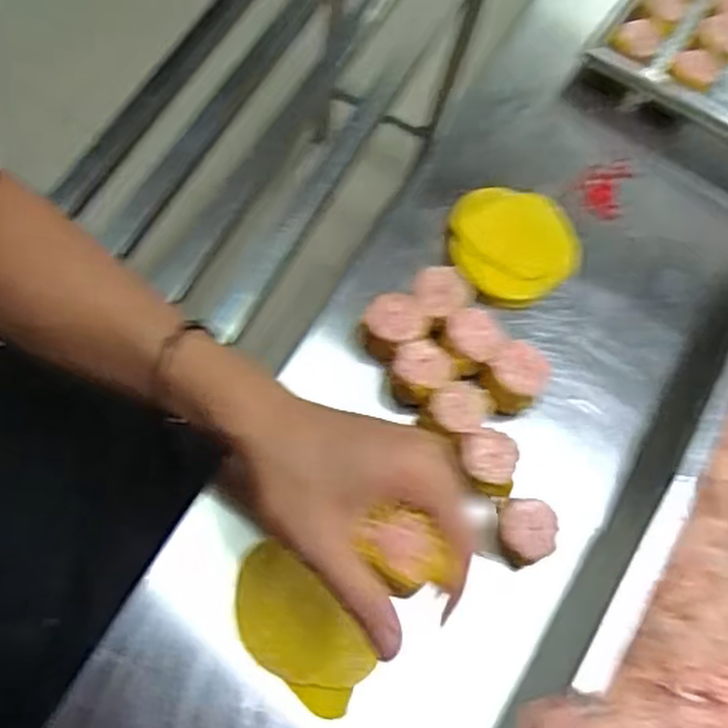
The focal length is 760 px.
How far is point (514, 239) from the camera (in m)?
0.526
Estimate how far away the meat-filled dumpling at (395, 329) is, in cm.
50.0
